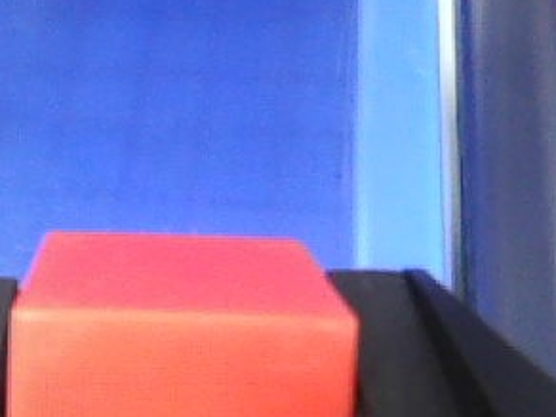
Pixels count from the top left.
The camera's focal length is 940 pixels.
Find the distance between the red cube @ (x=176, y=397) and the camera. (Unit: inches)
4
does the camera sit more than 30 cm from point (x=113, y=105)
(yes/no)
yes
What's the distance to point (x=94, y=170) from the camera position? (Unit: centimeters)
38
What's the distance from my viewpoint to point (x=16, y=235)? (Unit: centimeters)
37
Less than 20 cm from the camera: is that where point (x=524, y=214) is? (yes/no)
no
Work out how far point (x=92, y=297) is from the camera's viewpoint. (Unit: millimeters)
95
